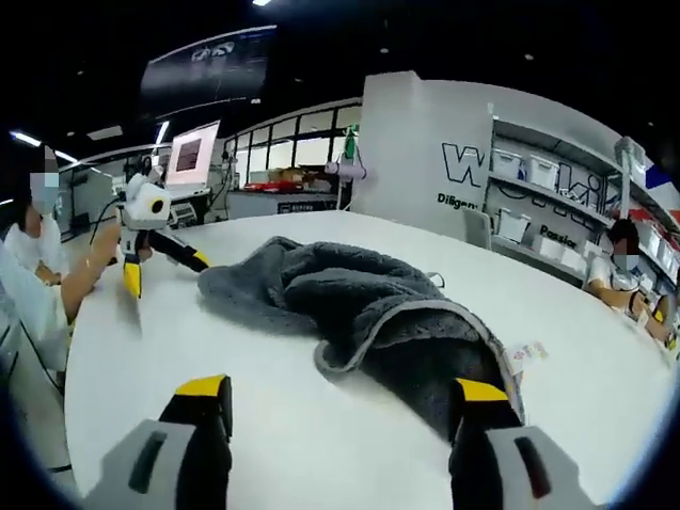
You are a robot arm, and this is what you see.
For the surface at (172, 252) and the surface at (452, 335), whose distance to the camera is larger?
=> The surface at (172, 252).
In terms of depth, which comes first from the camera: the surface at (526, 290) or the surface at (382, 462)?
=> The surface at (382, 462).
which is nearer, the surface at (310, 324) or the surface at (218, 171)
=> The surface at (310, 324).
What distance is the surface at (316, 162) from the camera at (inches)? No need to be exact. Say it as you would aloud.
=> One hundred fifty-six inches.
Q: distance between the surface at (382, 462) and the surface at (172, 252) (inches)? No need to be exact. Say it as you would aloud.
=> Fifteen inches.
